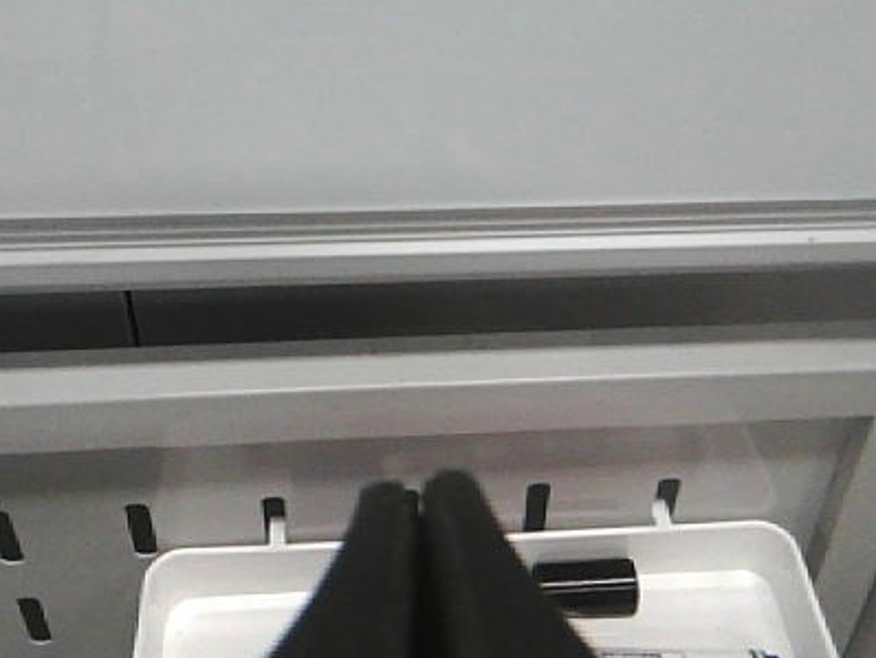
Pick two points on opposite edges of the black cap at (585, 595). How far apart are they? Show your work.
True size ≈ 1.7 cm
Opposite edges: (585, 560), (585, 617)
Size in pixels = 617 - 560 = 57 px
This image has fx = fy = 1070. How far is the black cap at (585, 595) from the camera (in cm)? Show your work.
Distance from the camera = focal length * true size / size in pixels = 1070 * 1.7 / 57 = 31.9 cm
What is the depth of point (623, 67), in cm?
23.4
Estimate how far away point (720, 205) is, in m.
0.26
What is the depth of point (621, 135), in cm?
24.5
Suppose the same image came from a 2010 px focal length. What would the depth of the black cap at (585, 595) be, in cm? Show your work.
Distance from the camera = focal length * true size / size in pixels = 2010 * 1.7 / 57 = 59.9 cm
